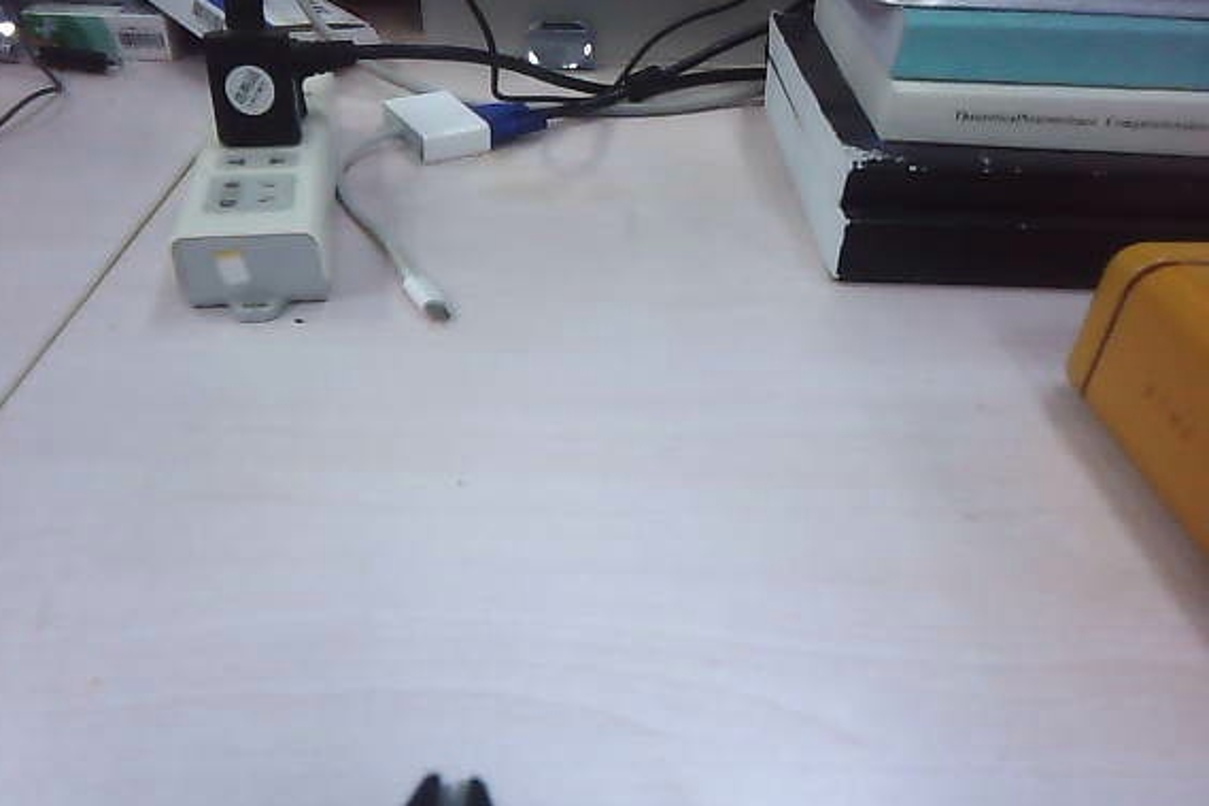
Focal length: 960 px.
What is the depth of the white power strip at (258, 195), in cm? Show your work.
Actual size: about 5.8 cm
Edges: (187, 191), (333, 200)
Size in the image = sqrt((333 - 187)^2 + (200 - 191)^2) = 146 px
Depth = focal length * actual size / size in the image = 960 * 5.8 / 146 = 38.1 cm
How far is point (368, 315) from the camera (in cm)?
38.8
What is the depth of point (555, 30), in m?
0.62
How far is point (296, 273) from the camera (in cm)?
38.3
